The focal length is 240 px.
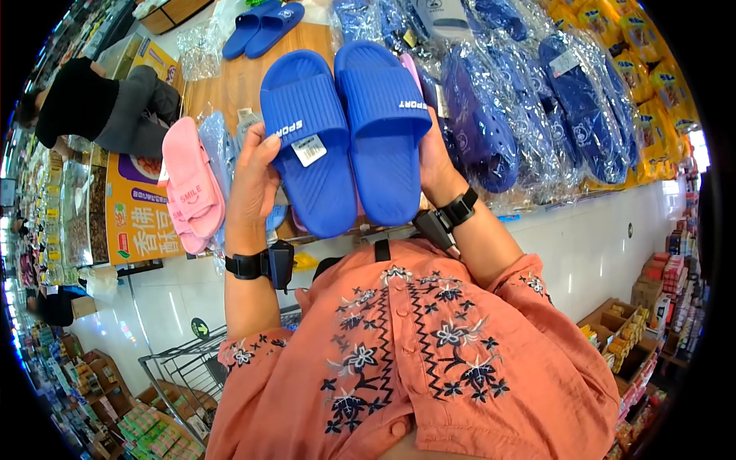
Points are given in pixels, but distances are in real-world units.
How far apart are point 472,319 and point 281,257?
0.246 metres

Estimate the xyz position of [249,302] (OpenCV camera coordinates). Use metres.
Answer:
(-0.152, 0.108, 0.307)

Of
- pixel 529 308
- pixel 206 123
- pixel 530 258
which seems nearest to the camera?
pixel 529 308

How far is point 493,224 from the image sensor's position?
1.021 feet

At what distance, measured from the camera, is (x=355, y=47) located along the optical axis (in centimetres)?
26.2

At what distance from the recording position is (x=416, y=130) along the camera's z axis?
0.303 meters

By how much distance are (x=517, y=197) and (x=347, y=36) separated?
1.850 feet

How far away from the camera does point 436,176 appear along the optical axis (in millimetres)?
326

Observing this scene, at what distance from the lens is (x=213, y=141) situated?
1.385ft

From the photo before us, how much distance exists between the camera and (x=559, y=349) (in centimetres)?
12.3

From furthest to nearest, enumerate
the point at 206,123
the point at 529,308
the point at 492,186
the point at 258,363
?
the point at 206,123
the point at 492,186
the point at 258,363
the point at 529,308

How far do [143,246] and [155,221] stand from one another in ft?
0.599

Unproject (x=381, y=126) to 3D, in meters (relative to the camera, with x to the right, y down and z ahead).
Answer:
(0.037, -0.140, 0.301)

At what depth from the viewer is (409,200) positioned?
33.0 cm

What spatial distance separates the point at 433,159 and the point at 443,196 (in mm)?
57

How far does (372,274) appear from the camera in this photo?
0.331 m

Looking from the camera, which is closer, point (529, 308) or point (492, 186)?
point (529, 308)

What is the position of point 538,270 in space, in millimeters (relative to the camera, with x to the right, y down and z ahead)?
(287, 66, 282)

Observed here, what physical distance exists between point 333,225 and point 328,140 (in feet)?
0.394

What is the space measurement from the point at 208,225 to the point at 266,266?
0.213m

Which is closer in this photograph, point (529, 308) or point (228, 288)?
point (529, 308)

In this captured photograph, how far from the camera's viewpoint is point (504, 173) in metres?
0.311

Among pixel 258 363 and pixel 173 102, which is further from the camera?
pixel 173 102
